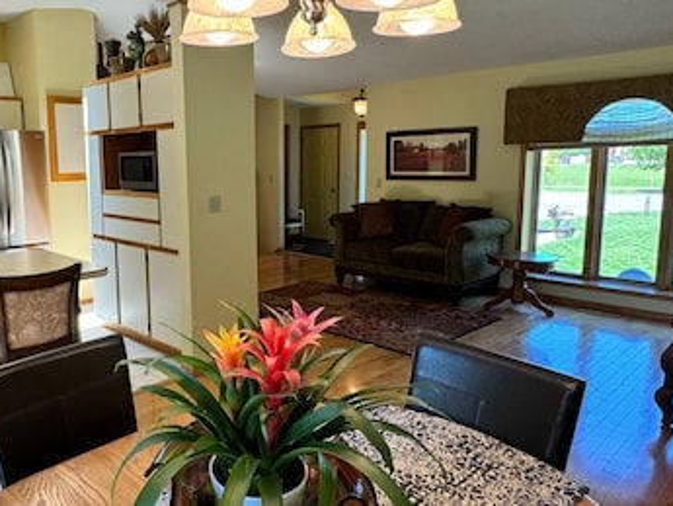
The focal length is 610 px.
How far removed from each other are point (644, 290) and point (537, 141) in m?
1.51

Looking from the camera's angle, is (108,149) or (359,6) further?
(108,149)

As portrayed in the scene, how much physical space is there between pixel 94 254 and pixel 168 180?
1.29 metres

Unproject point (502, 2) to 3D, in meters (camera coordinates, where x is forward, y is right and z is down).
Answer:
(4.24, 1.05, -1.64)

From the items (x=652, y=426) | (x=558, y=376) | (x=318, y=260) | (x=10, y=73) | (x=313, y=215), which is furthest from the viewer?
(x=313, y=215)

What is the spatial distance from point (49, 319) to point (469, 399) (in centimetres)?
159

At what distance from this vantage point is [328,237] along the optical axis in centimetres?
949

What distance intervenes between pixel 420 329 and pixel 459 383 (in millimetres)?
3207

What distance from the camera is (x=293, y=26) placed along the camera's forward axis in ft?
6.85

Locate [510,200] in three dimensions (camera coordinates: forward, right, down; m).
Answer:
(6.11, 1.59, -0.50)

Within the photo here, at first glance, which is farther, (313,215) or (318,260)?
(313,215)

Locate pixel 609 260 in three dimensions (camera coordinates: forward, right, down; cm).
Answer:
(583, 233, 7)

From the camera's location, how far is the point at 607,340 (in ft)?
15.5

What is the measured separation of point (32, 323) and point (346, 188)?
7.02m

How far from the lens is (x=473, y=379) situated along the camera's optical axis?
5.36 ft

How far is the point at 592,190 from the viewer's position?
5.78 meters

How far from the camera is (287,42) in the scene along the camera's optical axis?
213cm

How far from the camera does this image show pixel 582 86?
5.44 m

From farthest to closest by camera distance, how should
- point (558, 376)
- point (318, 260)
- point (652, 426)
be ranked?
1. point (318, 260)
2. point (652, 426)
3. point (558, 376)

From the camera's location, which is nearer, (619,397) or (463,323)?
(619,397)

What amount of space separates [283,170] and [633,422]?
6148mm

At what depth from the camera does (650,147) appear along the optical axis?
544 cm

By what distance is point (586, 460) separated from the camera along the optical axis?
2.95m
